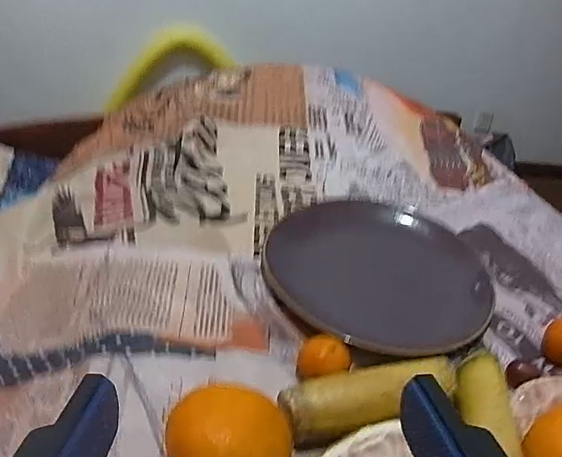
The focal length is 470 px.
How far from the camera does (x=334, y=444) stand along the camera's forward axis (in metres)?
0.242

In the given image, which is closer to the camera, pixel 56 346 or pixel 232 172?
pixel 56 346

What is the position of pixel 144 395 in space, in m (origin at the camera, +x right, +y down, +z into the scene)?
(-0.078, 0.095, 0.249)

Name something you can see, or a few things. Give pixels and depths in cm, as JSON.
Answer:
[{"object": "large orange", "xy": [228, 442], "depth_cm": 19.5}, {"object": "blanket", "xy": [146, 302], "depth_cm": 32.2}, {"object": "purple plate", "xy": [376, 274], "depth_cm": 38.5}]

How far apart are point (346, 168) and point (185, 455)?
473 mm

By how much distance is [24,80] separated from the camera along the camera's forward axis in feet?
4.550

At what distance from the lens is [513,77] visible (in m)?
1.776

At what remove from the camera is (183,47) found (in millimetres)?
1453

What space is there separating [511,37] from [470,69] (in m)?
0.248

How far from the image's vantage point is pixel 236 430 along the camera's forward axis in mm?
200

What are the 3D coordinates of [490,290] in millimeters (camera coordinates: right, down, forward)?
(176, 49, 362)

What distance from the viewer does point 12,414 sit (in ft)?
0.781

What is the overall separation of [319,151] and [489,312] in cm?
36.1

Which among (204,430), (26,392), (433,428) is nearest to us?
(433,428)

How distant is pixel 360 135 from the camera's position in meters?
0.687

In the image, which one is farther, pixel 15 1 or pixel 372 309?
pixel 15 1

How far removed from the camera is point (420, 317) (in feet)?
1.121

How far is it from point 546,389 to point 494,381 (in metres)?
0.047
